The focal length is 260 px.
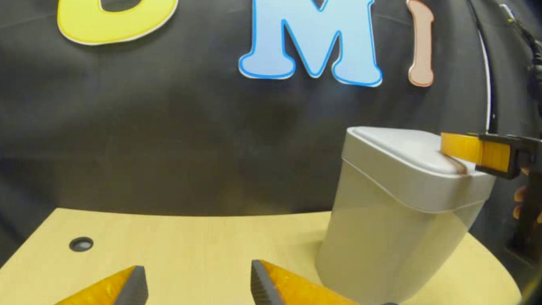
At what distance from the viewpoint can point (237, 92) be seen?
528 mm

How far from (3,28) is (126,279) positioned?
0.765 metres

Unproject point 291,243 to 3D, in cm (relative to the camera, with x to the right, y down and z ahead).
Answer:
(5.7, 23.0, 54.6)

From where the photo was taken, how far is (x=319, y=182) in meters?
0.649

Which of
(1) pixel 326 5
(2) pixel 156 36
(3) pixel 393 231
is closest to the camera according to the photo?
(3) pixel 393 231

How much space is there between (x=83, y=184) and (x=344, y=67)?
71.5 cm

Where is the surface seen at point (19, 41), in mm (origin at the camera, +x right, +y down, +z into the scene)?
(-577, -332, 333)

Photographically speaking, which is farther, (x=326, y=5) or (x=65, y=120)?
(x=326, y=5)

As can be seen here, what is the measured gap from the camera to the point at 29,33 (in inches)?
13.35

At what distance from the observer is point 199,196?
1.891ft

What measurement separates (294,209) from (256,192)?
0.123m

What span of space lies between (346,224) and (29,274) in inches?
23.00

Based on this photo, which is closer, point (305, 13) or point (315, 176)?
point (305, 13)

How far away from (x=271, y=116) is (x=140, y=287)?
19.21 inches

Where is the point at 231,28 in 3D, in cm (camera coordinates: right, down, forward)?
(-6.7, -30.5, 49.2)

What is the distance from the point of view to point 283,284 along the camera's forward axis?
11.8 cm

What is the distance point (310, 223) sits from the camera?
0.634 m

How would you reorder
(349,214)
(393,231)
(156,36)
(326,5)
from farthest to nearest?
(326,5)
(156,36)
(349,214)
(393,231)

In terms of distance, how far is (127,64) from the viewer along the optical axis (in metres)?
0.448

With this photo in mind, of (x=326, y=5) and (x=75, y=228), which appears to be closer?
(x=75, y=228)

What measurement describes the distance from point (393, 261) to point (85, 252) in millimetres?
542

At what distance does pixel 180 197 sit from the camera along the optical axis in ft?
1.854

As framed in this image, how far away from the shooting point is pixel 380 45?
1.934 feet
